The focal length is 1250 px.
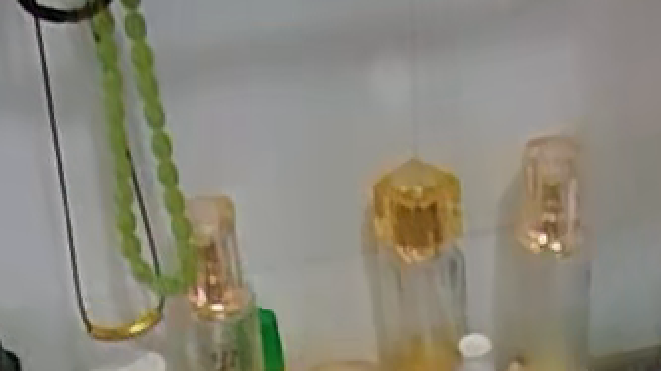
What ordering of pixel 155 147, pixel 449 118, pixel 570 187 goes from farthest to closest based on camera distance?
pixel 449 118
pixel 570 187
pixel 155 147

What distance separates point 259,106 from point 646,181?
21.8 cm

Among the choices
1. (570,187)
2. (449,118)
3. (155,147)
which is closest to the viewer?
(155,147)

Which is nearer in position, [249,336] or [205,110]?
[249,336]

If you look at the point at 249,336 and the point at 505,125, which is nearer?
the point at 249,336

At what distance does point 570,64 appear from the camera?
721 millimetres

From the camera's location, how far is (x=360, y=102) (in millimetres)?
703

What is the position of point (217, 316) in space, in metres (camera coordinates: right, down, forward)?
(-0.059, 0.069, 0.654)

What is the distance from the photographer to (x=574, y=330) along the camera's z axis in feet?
2.477

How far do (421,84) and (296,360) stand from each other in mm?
190

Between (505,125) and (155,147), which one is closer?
(155,147)

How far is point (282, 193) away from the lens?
78.4 cm

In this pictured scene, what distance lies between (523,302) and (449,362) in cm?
6.1

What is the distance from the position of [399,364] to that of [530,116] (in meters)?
0.168

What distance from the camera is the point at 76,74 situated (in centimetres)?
57.8

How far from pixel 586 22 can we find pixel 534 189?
0.099 metres

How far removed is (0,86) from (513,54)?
0.915ft

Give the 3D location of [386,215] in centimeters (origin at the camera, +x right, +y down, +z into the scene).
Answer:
(3.1, 1.7, 69.2)

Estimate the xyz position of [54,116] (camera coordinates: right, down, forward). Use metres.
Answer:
(-0.132, -0.033, 0.597)

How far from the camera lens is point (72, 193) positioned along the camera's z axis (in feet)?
2.068

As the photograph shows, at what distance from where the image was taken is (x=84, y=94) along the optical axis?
1.916 feet

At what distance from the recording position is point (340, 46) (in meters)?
0.653

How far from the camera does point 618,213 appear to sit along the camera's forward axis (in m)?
0.707
